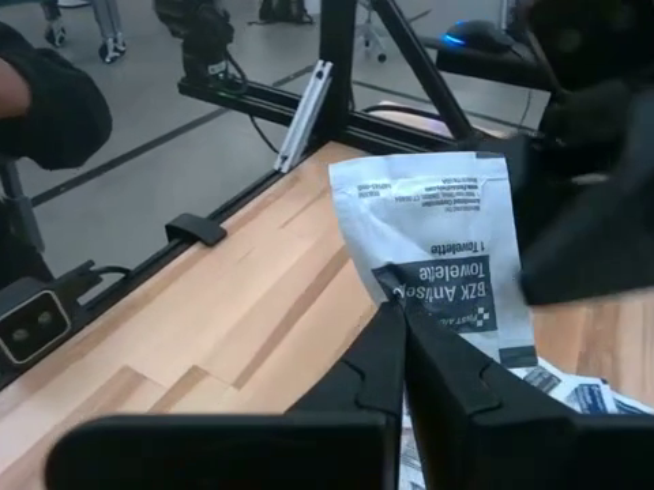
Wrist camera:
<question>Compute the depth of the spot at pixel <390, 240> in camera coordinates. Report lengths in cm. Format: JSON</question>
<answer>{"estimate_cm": 11.7}</answer>
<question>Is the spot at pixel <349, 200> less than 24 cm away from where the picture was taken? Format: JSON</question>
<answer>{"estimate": true}</answer>
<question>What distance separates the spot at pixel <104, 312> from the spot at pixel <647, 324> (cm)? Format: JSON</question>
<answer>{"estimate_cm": 48.0}</answer>
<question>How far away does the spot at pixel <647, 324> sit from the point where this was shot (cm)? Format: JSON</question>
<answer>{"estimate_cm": 38.3}</answer>
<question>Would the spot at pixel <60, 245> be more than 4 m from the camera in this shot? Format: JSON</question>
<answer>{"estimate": false}</answer>
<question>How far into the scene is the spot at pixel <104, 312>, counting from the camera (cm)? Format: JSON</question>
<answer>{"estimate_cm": 38.2}</answer>
